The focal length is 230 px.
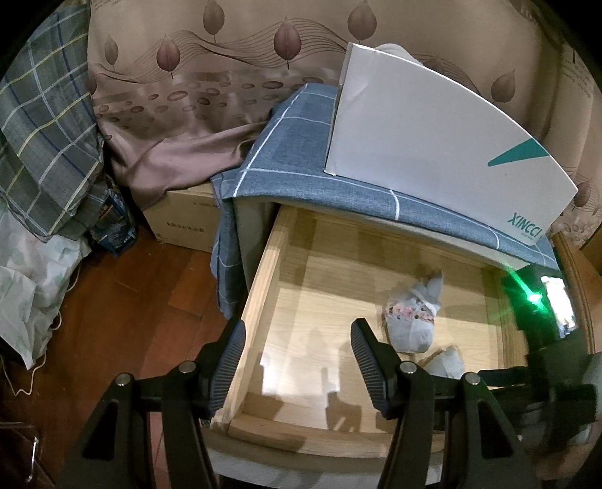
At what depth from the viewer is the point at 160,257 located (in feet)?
2.078

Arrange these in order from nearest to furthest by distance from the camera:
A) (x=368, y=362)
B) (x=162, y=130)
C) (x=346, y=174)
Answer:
(x=368, y=362) < (x=346, y=174) < (x=162, y=130)

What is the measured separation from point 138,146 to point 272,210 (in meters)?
0.567

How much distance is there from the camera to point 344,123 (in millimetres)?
149

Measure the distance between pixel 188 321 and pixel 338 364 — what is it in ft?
1.489

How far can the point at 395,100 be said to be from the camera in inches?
4.89

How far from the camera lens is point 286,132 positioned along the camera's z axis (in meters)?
0.227

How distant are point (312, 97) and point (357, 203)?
0.856ft

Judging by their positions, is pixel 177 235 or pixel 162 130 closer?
pixel 162 130

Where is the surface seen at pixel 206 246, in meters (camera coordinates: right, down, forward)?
(-0.264, -0.037, 0.635)

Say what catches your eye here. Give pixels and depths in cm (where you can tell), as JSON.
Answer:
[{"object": "cardboard box", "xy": [181, 218], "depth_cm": 54.2}, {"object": "light wooden drawer", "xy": [263, 286], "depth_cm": 20.0}, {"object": "leaf-patterned beige curtain", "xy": [226, 56]}, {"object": "blue checked cloth", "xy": [301, 151], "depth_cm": 20.6}]

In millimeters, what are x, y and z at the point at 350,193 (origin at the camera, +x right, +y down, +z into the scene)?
(40, -49, 168)

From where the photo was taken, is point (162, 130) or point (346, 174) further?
point (162, 130)

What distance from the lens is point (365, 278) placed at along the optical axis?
0.984ft

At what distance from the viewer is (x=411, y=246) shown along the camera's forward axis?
0.340m

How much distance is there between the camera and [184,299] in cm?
57.4

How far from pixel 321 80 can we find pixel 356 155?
0.373 metres

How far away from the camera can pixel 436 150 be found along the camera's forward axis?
14.6cm
